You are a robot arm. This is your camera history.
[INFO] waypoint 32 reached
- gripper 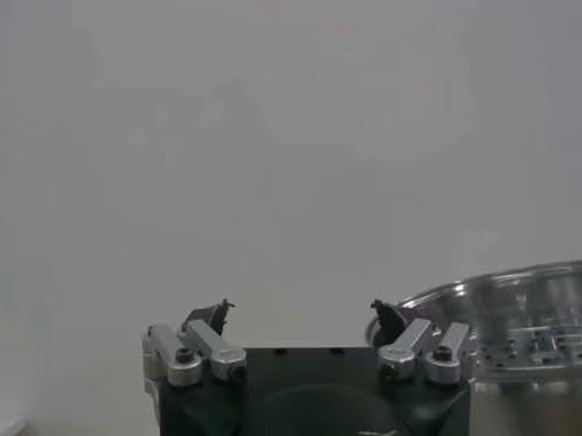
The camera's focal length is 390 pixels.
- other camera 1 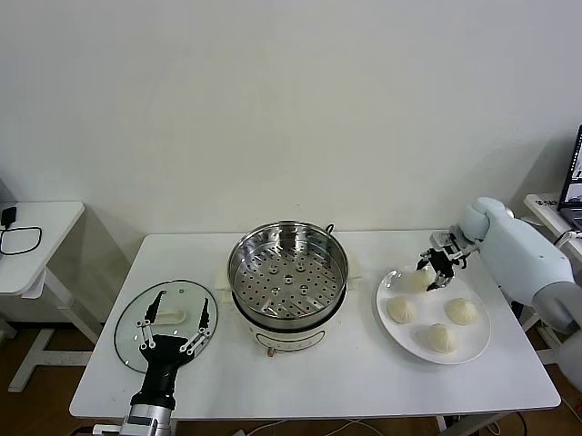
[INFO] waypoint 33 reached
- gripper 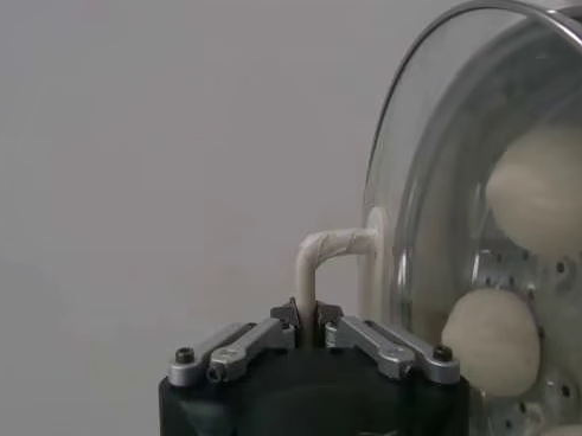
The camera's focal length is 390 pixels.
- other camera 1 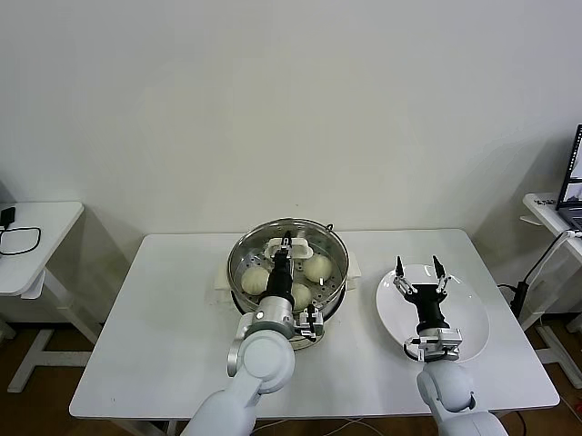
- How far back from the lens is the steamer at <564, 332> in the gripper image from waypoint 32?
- Estimated at 0.433 meters.
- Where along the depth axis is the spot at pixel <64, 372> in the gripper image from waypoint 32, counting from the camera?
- About 0.627 meters.
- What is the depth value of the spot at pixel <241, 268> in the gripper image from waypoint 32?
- Depth: 0.633 meters.
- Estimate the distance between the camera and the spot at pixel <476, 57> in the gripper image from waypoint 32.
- The depth is 0.635 meters.
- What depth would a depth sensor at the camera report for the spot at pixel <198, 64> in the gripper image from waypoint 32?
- 0.609 meters.
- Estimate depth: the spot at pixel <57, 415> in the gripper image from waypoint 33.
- It's 0.433 meters away.
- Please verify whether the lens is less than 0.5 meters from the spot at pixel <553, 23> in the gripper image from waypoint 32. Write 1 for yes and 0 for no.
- 0
